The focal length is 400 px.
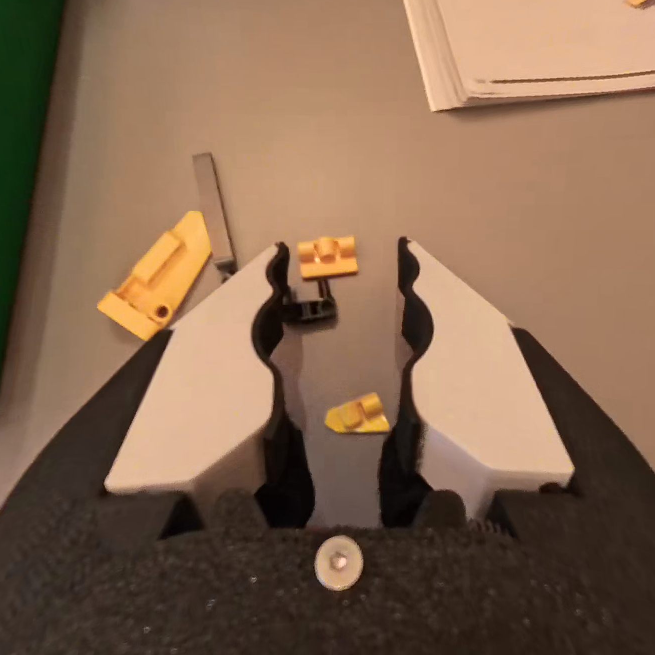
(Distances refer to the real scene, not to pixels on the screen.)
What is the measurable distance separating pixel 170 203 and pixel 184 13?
4.30 inches

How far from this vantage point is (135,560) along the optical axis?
2.17 inches

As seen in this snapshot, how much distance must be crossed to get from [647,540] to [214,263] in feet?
0.518

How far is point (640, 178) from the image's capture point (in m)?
0.174

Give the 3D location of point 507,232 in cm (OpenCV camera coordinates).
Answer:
(8.0, -4.3, 17.1)

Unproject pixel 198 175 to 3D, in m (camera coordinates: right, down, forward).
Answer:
(-0.056, -0.068, 0.173)

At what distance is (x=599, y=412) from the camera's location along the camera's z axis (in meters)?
0.074

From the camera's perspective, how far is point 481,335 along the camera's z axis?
0.298 feet

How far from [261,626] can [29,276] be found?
179 mm

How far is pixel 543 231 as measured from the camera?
171 mm

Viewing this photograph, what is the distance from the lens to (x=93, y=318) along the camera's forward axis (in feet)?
0.557

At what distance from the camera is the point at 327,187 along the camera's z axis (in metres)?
0.177

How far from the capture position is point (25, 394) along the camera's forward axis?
6.52 inches

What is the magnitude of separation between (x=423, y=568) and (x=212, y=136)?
18.9cm

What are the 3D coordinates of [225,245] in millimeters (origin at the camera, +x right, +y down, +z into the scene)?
(-42, -35, 167)

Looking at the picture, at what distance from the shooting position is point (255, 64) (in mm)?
189
